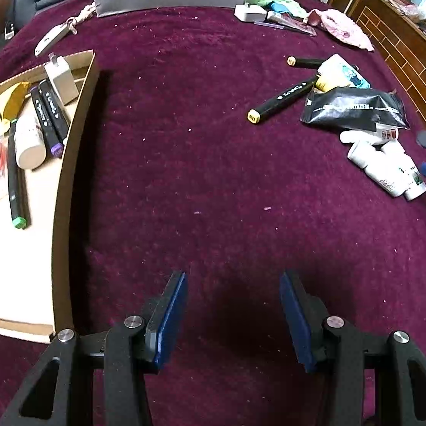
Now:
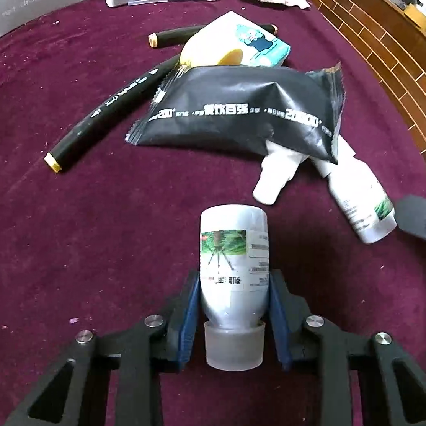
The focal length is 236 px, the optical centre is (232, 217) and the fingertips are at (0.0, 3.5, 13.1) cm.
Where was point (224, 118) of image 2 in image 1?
[359, 110]
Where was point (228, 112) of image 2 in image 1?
[360, 108]
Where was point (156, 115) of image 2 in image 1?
[320, 108]
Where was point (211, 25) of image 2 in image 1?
[327, 62]
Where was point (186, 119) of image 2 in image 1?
[340, 110]
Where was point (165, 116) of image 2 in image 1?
[328, 109]
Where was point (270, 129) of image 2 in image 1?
[378, 117]
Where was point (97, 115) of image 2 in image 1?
[281, 99]
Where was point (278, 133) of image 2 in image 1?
[382, 118]
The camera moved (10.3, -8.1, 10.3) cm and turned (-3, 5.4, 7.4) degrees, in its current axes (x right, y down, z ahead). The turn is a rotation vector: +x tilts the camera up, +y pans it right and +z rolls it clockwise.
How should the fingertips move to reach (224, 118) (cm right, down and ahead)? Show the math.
Match in image 1: (359, 110)
Lens distortion: too large to triangulate
Depth by eye ~ 12.2 cm
Right of the camera ~ -0.4 cm
Down from the camera ~ -5.5 cm
From the fingertips = (right, down, depth) - fingertips = (-0.4, -5.5, 12.2) - (0.0, 3.5, 13.1) = (-0.4, -9.0, -0.9) cm
Would the fingertips close on that exact spot? no
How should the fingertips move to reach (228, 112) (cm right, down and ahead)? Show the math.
Match in image 1: (360, 108)
Lens distortion: too large to triangulate
Depth by eye ~ 12.0 cm
Right of the camera ~ -0.2 cm
Down from the camera ~ -5.7 cm
From the fingertips = (right, down, depth) - fingertips = (-0.2, -5.7, 12.0) - (0.0, 3.5, 13.1) = (-0.2, -9.2, -1.1) cm
Would the fingertips close on that exact spot? no
